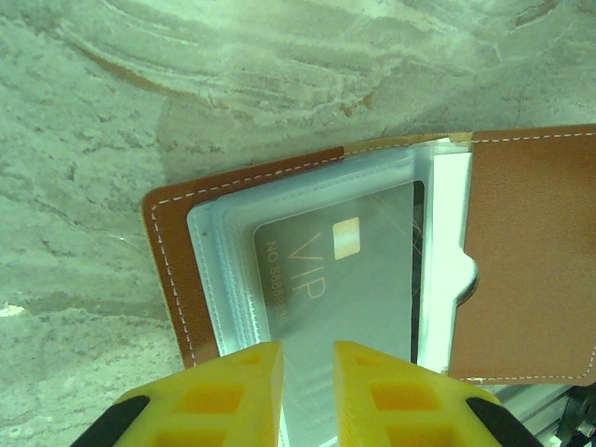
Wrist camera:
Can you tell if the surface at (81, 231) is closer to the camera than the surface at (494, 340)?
Yes
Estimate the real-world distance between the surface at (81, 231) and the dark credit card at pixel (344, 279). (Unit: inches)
2.7 inches
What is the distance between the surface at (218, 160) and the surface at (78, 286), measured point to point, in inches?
1.8 inches
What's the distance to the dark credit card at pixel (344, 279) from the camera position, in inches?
4.1 inches
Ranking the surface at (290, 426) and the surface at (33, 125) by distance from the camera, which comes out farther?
The surface at (290, 426)
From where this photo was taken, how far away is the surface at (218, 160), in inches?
3.7 inches
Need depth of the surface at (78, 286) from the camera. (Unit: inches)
3.5 inches
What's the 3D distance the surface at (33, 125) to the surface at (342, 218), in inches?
2.8 inches
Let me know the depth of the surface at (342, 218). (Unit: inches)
3.9 inches
